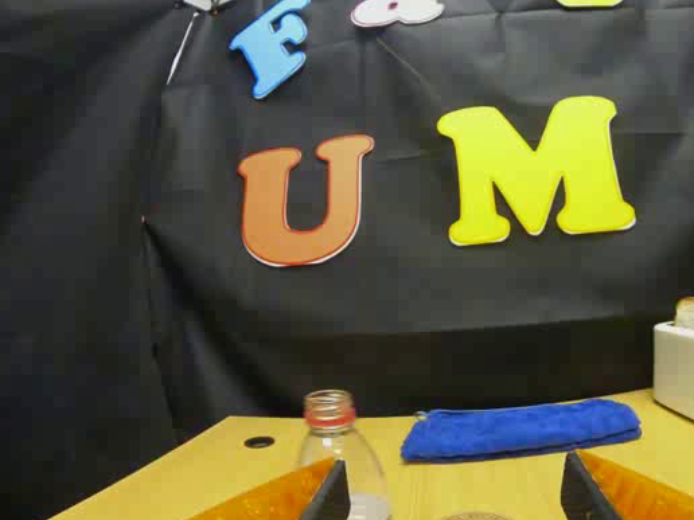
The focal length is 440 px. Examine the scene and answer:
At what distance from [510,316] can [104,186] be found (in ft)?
2.844

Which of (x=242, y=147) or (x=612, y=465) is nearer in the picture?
(x=612, y=465)

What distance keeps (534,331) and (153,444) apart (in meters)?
0.800

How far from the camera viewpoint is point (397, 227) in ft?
2.405

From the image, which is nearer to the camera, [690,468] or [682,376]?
[690,468]

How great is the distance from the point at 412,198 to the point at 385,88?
10.80 inches

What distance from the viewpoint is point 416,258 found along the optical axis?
2.337 feet

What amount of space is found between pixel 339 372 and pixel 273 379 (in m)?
0.136

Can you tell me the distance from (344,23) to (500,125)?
0.483 m

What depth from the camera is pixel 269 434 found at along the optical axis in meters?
0.641

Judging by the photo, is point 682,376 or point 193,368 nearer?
point 682,376

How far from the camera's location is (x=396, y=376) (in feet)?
2.307

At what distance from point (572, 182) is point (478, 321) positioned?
1.030ft

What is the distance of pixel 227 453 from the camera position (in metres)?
0.569

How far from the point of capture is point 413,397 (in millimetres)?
693

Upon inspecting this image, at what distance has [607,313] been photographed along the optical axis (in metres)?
0.599

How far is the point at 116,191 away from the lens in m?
0.841

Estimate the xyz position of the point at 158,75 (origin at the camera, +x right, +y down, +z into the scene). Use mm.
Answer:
(-517, -526, 941)

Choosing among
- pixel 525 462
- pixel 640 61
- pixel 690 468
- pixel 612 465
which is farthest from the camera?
pixel 640 61

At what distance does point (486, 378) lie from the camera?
2.146 ft

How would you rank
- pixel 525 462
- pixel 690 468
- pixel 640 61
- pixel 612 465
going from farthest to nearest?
pixel 640 61, pixel 525 462, pixel 690 468, pixel 612 465

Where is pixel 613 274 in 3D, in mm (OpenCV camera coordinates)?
(430, 23, 600)

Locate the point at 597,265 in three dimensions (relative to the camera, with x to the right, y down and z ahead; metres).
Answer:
(0.403, 0.006, 0.611)
